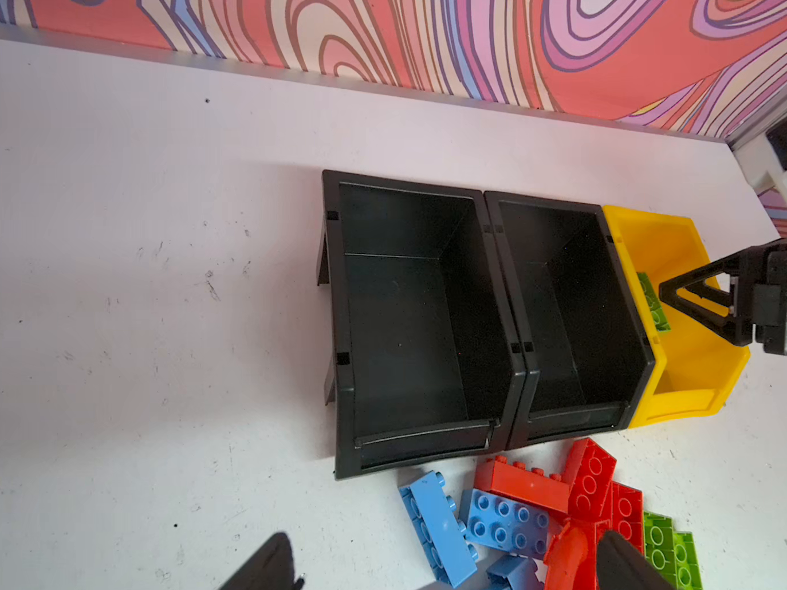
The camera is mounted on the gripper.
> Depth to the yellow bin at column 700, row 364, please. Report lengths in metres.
0.390 m
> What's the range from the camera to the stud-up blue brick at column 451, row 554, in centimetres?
24.9 cm
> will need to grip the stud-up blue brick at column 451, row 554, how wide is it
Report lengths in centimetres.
3.0 cm
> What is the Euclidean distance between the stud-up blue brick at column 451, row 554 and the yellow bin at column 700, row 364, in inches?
12.2 in
